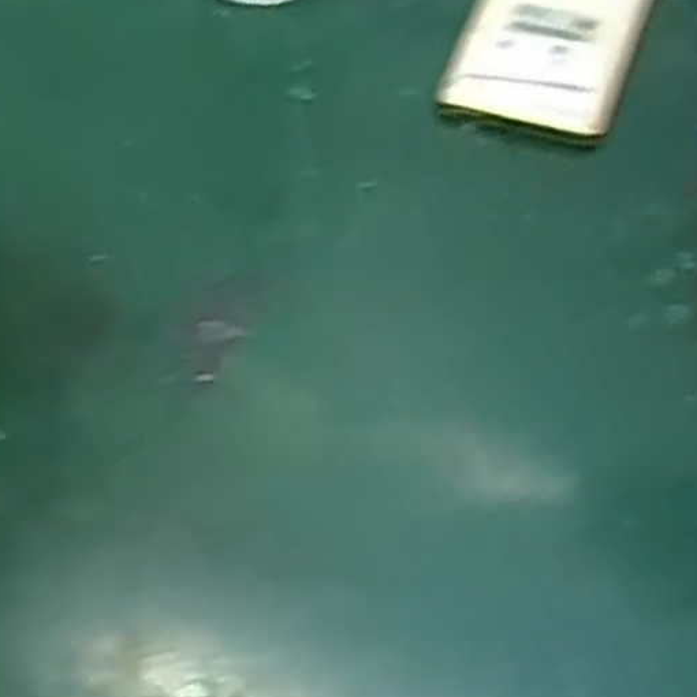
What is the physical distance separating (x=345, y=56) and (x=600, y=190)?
14.2 centimetres

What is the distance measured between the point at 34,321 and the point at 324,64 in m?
0.195

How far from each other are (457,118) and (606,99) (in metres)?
0.066

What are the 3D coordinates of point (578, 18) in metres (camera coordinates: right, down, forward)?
(0.106, -0.151, 0.528)

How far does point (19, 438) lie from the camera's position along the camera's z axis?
414 mm

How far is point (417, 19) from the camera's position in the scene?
545 millimetres

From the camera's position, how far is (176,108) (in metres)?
0.537

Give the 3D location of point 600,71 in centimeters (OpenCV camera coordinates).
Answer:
(11.2, -12.2, 50.8)

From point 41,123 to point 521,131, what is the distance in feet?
0.752

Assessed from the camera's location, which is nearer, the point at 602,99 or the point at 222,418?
the point at 222,418

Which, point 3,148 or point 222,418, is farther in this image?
point 3,148

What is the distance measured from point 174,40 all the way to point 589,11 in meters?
0.200

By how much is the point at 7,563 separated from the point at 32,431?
0.057 meters

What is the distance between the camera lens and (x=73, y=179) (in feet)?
1.673

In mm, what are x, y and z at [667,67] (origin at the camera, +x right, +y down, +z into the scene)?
(147, -128, 527)

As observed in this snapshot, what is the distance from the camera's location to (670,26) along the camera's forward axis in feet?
1.776

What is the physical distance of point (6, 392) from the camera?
1.403 feet

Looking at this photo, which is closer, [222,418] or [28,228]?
[222,418]

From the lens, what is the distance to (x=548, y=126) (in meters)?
0.496

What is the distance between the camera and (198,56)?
0.549 m

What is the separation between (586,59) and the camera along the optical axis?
20.16 inches
